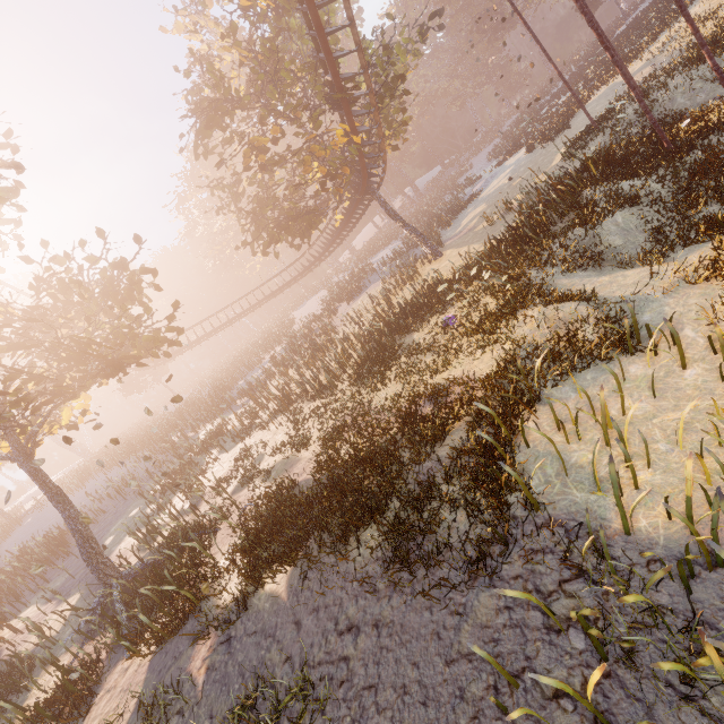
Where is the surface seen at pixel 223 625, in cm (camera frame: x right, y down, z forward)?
(-313, 593, 816)

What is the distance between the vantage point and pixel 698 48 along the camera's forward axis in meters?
16.9

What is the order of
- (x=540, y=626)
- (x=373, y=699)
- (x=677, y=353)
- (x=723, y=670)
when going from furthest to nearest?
1. (x=677, y=353)
2. (x=373, y=699)
3. (x=540, y=626)
4. (x=723, y=670)

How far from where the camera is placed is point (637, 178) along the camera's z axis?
12797 millimetres

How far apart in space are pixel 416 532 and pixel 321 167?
18.3 metres

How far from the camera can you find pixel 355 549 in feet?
24.6

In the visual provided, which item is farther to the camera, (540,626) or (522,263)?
(522,263)

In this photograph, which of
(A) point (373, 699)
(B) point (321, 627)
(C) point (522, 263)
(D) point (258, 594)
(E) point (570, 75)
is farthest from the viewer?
(E) point (570, 75)

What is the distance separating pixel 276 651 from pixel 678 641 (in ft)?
20.2

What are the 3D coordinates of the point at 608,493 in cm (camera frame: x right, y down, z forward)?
(363, 195, 534)

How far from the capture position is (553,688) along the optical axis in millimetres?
3854

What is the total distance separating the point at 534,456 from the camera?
666cm

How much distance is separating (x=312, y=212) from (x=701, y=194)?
56.9 ft

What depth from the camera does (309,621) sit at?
6738 mm

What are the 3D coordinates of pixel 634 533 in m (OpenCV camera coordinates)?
(3.25, 2.05, 4.33)

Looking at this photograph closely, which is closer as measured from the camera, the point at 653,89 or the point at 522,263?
the point at 522,263

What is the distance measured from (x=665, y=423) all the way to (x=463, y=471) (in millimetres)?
3488

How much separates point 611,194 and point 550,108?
34497 millimetres

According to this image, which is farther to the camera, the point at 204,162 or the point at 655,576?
the point at 204,162

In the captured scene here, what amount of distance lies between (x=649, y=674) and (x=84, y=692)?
40.9 ft

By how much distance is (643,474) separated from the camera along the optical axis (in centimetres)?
542

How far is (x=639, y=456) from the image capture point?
5750 millimetres

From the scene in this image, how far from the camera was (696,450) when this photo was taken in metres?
5.48
